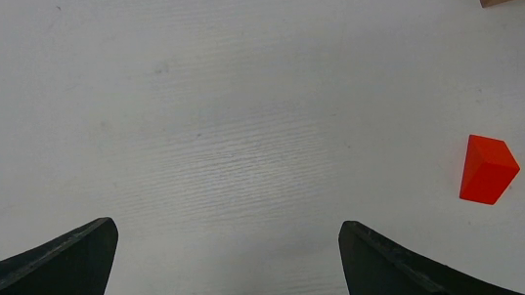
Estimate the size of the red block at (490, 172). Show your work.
Real span ≈ 4.6 cm
Edge pixels: (486, 203), (496, 140)
Apparent span = √((496 - 486)² + (203 - 140)²) = 64 px
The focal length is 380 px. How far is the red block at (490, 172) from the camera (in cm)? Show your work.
Distance from the camera = focal length × real span / apparent span = 380 × 4.6 / 64 = 27.3 cm
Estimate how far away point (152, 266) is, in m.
0.285
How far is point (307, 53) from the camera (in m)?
0.290
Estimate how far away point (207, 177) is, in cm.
28.7
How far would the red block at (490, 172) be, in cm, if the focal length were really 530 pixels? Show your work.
Distance from the camera = focal length × real span / apparent span = 530 × 4.6 / 64 = 38.1 cm
